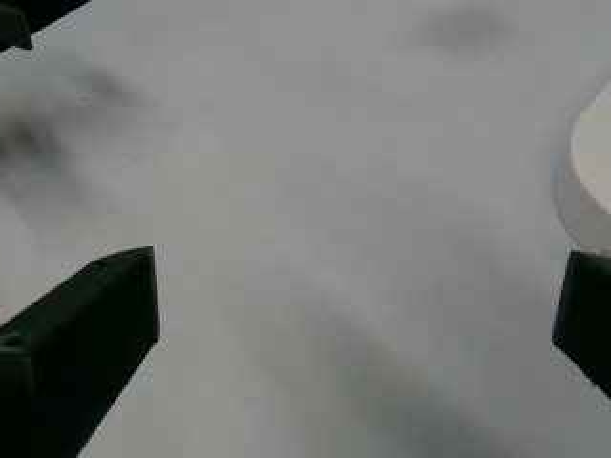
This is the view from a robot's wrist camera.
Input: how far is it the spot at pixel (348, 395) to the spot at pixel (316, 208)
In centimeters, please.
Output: 10.0 cm
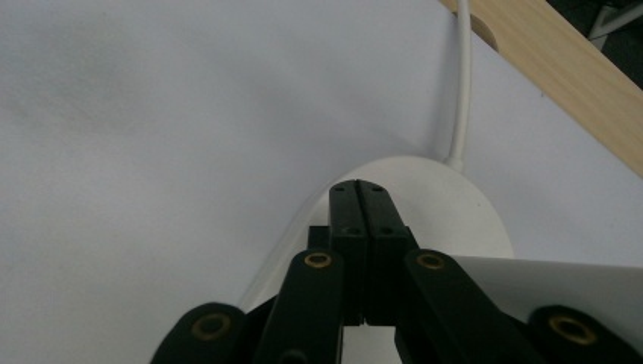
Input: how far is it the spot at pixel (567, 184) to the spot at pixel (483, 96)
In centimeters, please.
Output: 7.6 cm
